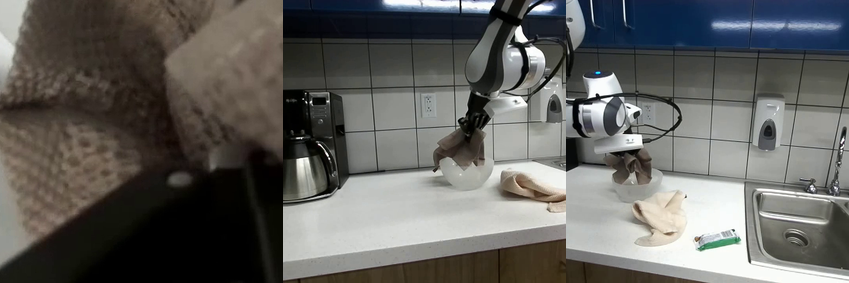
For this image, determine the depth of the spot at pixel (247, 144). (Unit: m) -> 0.131m
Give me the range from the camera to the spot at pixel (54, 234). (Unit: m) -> 0.110m
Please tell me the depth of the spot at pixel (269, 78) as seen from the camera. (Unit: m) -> 0.113m
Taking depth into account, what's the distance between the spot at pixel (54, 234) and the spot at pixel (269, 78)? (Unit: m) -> 0.043m
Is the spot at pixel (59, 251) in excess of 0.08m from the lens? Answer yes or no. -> Yes
